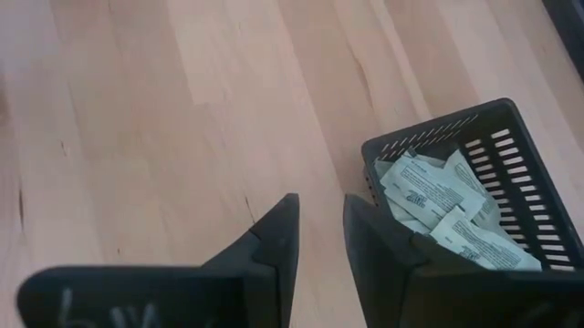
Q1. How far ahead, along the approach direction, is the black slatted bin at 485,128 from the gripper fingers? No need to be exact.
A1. 5 inches.

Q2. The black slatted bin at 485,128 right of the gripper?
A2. Yes.

